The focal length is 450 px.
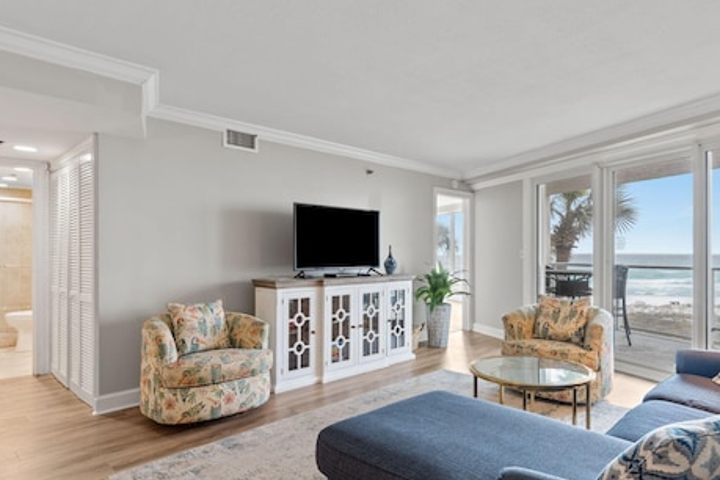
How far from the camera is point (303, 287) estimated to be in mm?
4058

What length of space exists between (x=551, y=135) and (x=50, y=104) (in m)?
4.10

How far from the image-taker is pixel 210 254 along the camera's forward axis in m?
4.11

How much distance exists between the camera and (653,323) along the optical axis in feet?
13.2

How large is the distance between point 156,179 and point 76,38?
1346mm

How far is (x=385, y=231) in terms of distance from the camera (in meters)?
5.46

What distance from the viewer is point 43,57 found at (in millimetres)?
2749

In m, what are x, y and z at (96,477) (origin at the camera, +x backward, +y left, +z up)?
(-2.48, 1.38, -1.26)

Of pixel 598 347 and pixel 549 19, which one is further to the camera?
pixel 598 347

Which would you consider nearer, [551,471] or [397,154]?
[551,471]

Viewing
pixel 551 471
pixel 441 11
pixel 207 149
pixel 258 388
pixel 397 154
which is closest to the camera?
pixel 551 471

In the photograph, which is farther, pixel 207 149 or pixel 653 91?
pixel 207 149

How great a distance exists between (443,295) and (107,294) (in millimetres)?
3531

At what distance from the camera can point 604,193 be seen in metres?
4.44

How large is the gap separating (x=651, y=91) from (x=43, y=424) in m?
4.94

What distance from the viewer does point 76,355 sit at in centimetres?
393

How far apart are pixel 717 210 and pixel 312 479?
145 inches

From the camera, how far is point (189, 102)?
12.2 feet

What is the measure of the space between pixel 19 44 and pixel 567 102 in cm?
359

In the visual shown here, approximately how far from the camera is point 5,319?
19.7ft

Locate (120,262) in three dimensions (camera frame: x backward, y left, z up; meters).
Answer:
(-3.65, 1.83, -0.18)

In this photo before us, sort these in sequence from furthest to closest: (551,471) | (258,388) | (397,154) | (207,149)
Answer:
(397,154) → (207,149) → (258,388) → (551,471)

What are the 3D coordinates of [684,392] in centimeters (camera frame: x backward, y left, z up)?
(-217, -166, -78)
